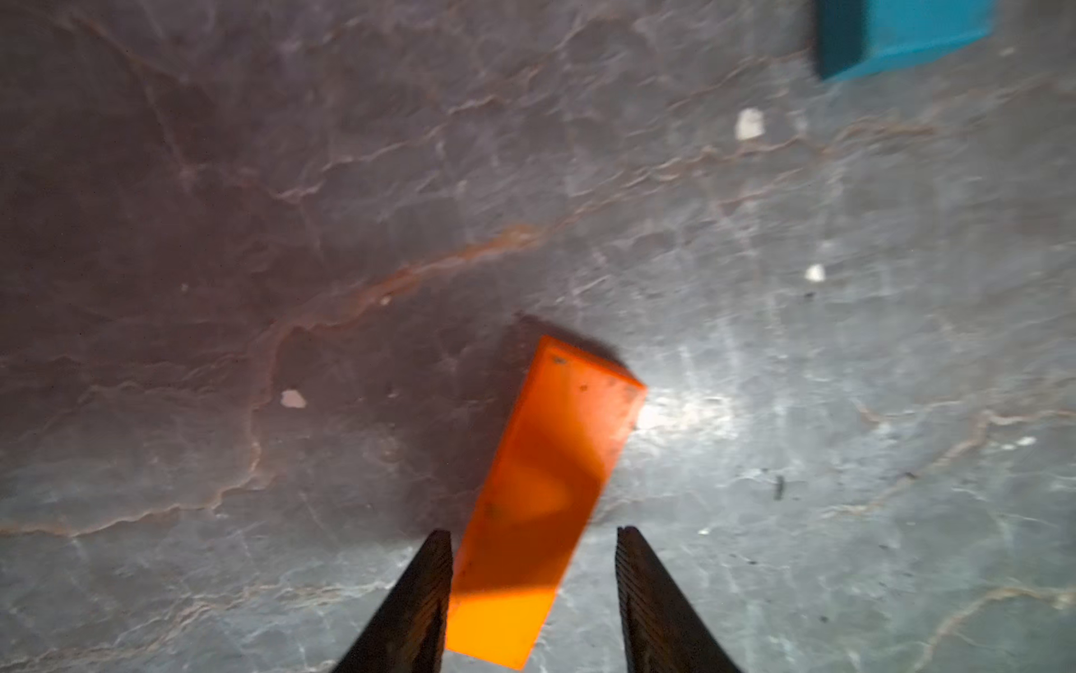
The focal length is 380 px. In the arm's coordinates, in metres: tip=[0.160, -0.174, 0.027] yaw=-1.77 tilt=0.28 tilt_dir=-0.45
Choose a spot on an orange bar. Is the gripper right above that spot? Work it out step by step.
Orange bar: pixel (580, 398)
Spot straight below the gripper: (533, 529)
Gap right in the image ≈ 0.012 m
Gap up in the image ≈ 0.034 m
Image right, in the arm's axes = (cos(yaw), sin(yaw)) = (cos(-1.77), sin(-1.77)) = (-0.198, -0.980)
Image up, in the arm's axes = (-sin(yaw), cos(yaw)) = (0.980, -0.198)
Move = gap right × image right + gap up × image up = 0.012 × (-0.198, -0.980) + 0.034 × (0.980, -0.198) = (0.031, -0.018) m
New position = tip + move = (0.160, -0.174) + (0.031, -0.018) = (0.191, -0.192) m
Length of the move = √(0.031² + (-0.018)²) = 0.036 m
Lined up (within 0.02 m)? 0.036 ≥ 0.02, so no
